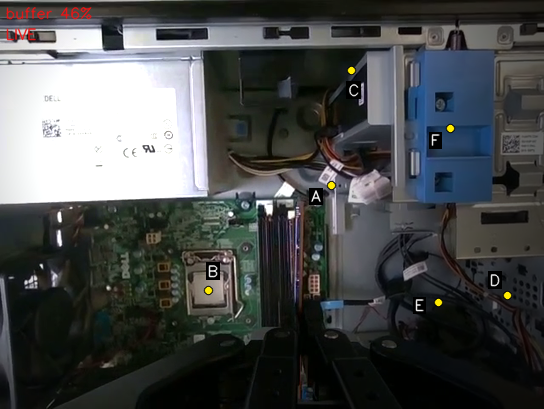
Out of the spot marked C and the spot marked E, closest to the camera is the spot marked C.
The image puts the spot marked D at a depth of 29.4 cm.
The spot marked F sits 18.5 cm from the camera.
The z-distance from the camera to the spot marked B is 33.6 cm.
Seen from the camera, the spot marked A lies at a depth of 34.6 cm.
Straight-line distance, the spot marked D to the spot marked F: 19.5 cm.
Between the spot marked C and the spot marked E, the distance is 26.5 cm.
